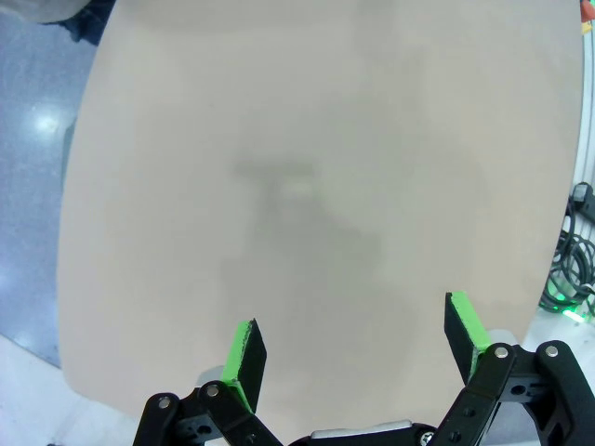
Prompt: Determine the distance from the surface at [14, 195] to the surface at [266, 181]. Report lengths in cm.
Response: 159.2 cm

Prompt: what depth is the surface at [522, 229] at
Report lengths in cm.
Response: The camera is 32.8 cm from the surface at [522, 229].

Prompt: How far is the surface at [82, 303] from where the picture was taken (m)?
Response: Estimated at 0.341 m.

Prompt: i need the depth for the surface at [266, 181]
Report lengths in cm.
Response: Estimated at 32.0 cm.

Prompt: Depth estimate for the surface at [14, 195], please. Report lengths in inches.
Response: 45.8 in or so.

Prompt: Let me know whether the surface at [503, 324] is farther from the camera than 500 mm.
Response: no

